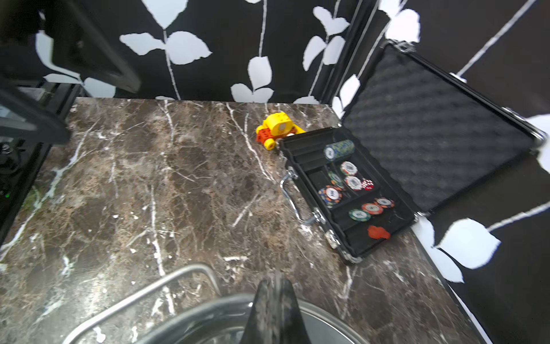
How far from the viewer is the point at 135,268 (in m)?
0.289

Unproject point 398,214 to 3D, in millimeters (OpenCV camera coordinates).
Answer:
(274, 77, 421)

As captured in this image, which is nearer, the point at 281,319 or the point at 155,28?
the point at 281,319

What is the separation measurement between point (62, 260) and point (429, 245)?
0.672 metres

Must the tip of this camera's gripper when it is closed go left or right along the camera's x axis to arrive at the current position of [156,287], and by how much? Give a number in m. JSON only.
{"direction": "left", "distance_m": 0.084}

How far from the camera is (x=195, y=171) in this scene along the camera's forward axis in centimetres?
40.8

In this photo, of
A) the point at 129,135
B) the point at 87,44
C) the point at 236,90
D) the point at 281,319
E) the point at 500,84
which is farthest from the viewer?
the point at 236,90

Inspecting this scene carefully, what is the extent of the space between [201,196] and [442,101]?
474 millimetres

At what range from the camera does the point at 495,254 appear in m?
0.330

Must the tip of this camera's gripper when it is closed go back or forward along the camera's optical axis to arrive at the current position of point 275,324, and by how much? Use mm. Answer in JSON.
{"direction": "back", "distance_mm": 28}

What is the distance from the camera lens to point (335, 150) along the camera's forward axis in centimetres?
47.1

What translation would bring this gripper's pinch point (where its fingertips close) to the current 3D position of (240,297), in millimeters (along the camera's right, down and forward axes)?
(-25, 37, 56)

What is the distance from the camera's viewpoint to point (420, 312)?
0.334m

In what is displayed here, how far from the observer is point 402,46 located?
1.244 ft

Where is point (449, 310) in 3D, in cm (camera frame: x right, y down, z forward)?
(32.0, 22.4, 34.7)

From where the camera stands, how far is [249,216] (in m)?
0.373

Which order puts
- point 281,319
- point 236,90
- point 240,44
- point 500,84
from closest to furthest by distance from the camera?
point 281,319, point 500,84, point 240,44, point 236,90

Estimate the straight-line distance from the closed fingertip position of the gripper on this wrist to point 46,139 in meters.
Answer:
0.168

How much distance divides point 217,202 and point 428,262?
0.447 meters

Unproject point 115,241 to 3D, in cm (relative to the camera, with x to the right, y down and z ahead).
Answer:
(-24.9, 9.5, 30.4)

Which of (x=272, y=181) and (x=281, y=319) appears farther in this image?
(x=272, y=181)

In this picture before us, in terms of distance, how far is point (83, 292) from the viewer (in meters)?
0.262

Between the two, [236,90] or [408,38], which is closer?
[408,38]

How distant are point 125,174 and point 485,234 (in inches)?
26.36

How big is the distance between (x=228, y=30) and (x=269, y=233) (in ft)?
1.544

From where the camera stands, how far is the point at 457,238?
379 mm

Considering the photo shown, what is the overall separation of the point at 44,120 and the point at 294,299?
0.174 metres
